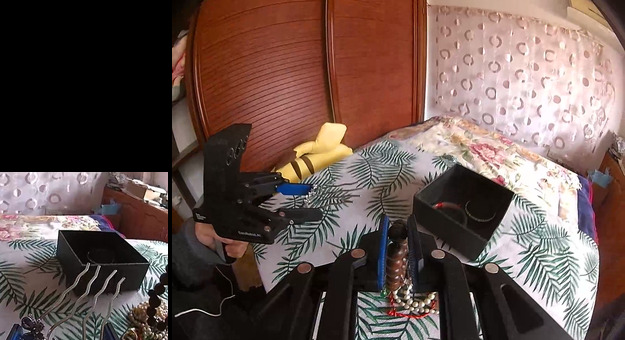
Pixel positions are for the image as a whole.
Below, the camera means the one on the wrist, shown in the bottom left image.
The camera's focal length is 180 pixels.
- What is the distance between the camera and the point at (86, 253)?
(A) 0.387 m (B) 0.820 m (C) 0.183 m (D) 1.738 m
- A
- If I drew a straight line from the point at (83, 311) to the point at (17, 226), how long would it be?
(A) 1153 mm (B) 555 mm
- A
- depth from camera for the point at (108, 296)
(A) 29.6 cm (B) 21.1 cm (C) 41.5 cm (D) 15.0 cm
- A
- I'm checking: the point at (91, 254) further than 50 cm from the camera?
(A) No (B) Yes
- A
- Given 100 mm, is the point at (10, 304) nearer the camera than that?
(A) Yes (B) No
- B
